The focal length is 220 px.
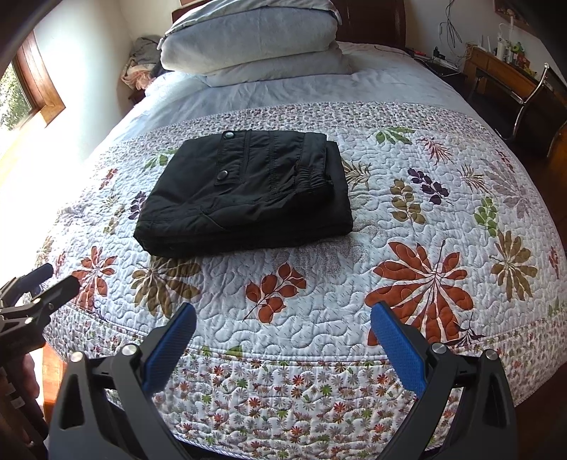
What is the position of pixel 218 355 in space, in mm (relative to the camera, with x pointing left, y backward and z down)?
(84, -242, 145)

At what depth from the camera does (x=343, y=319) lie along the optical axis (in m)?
0.244

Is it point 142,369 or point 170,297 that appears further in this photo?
point 170,297

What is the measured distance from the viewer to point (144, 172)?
486 mm

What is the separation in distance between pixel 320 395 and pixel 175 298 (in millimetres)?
240

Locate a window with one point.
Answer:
(25, 92)

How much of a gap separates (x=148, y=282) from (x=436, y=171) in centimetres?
56.3

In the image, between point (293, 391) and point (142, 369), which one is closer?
point (142, 369)

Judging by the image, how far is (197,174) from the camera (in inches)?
12.61

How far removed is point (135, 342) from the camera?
0.830 feet

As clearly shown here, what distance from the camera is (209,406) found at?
0.683 feet

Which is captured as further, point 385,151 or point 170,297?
point 385,151

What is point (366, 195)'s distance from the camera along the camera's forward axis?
0.335m

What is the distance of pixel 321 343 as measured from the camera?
233 mm

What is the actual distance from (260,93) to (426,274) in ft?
2.445

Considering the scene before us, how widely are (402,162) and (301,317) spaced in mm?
338

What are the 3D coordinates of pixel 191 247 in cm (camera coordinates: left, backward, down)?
(13.2, -29.1, 0.9)

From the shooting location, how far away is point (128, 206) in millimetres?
418
